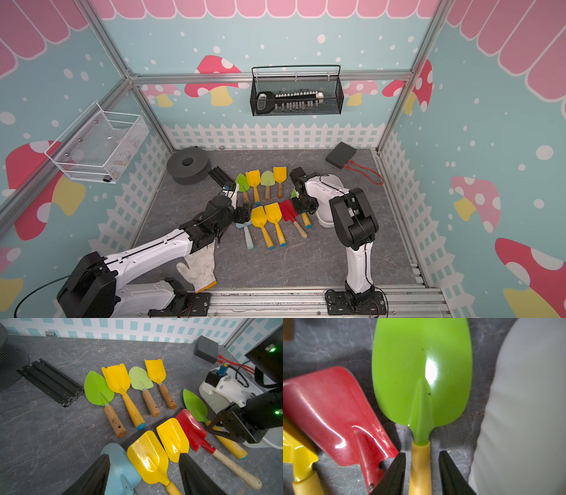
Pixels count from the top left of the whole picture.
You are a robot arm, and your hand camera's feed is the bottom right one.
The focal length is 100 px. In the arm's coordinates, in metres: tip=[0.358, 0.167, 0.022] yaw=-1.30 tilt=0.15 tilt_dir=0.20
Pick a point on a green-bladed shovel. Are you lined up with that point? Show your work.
Green-bladed shovel: at (421, 379)
Spot straight below the gripper: (423, 460)
Offset right in the image ≈ -0.001 m
Offset up in the image ≈ 0.071 m
Image right, in the arm's axes = (cos(yaw), sin(yaw)) = (cos(-1.30), sin(-1.30)) = (0.267, -0.964)
Image up, in the arm's axes = (-sin(yaw), cos(yaw)) = (0.964, 0.267)
Move = offset right × image right + offset up × image up = -0.001 × (0.267, -0.964) + 0.071 × (0.964, 0.267) = (0.068, 0.020) m
Goal = tip + move = (0.358, 0.167) + (0.068, 0.020) = (0.426, 0.187) m
Length of the move = √(0.068² + 0.020²) = 0.071 m
Lined up (within 0.02 m)? 0.071 ≥ 0.02, so no
